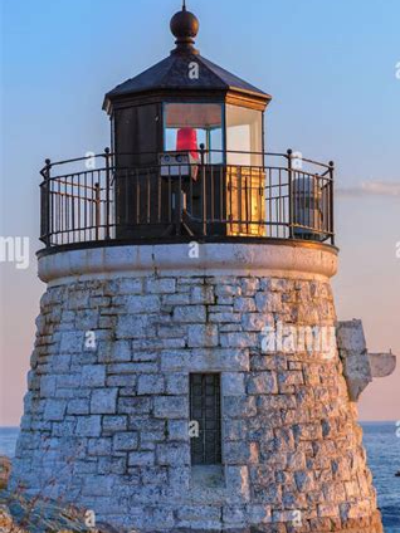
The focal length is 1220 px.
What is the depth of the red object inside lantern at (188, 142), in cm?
1378.9
